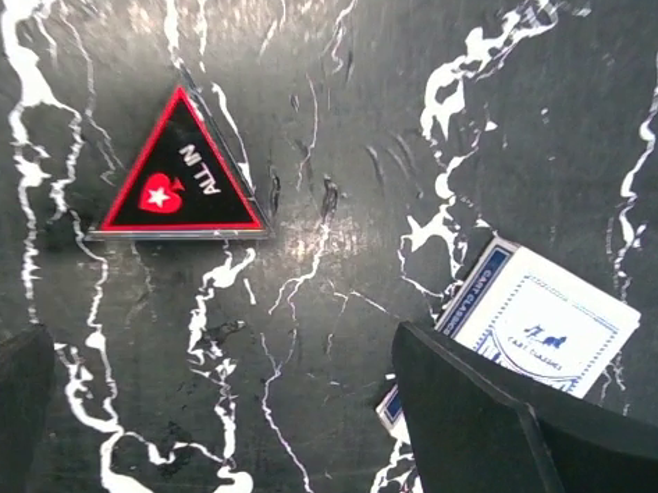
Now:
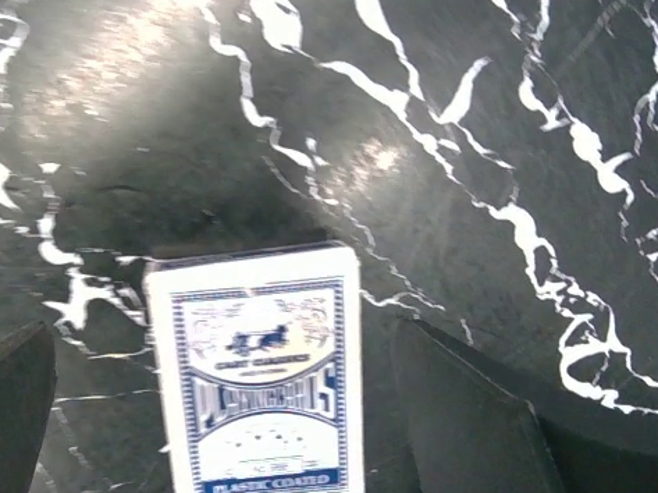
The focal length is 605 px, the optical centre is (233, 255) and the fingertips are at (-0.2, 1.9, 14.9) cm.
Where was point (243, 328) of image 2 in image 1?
[544, 323]
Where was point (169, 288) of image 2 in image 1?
[528, 267]
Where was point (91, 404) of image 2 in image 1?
[371, 310]
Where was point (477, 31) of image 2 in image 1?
out of view
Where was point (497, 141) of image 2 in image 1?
out of view
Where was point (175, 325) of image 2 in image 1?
[511, 293]
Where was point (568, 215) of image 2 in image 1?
out of view
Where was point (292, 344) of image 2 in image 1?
[560, 354]
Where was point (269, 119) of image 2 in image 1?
[632, 194]
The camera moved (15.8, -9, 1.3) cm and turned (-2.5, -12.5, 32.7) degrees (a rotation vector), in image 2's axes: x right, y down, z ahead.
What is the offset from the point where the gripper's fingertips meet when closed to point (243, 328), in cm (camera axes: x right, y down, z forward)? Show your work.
Match in image 1: (544, 323)
Lens distortion: small
Without the rotation = (544, 323) rotated by (2.5, 12.5, -32.7) degrees = (706, 59)
Shift in x = 706 - 243 = 463 px
Pixels from centre = 706 - 233 = 473 px
Depth = (focal length × move right - pixels from centre × move ahead) / shift = (605 × 15.8 - 473 × 1.3) / 463 = (9559 - 614.9) / 463 = 8944.1 / 463 = 19.3 cm
Right of the camera = (x - centre x) × depth / focal length = (243 - 233) × 19.3 / 605 = 0.3 cm
Down from the camera = (y - centre y) × depth / focal length = (328 - 255) × 19.3 / 605 = 2.3 cm
Offset = (right, down, depth) - fingertips = (0.3, 2.3, 19.3) - (-0.2, 1.9, 14.9) = (0.5, 0.4, 4.4) cm
Between the fingers? no
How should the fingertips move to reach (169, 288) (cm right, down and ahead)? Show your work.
Match in image 1: (528, 267)
Lens distortion: small
Without the rotation = (528, 267) rotated by (2.5, 12.5, -32.7) degrees = (652, 16)
Shift in x = 652 - 169 = 483 px
Pixels from centre = 652 - 233 = 419 px
Depth = (focal length × move right - pixels from centre × move ahead) / shift = (605 × 15.8 - 419 × 1.3) / 483 = (9559 - 544.7) / 483 = 9014.3 / 483 = 18.7 cm
Right of the camera = (x - centre x) × depth / focal length = (169 - 233) × 18.7 / 605 = -2.0 cm
Down from the camera = (y - centre y) × depth / focal length = (288 - 255) × 18.7 / 605 = 1.0 cm
Offset = (right, down, depth) - fingertips = (-2.0, 1.0, 18.7) - (-0.2, 1.9, 14.9) = (-1.8, -0.9, 3.8) cm
Between the fingers? no
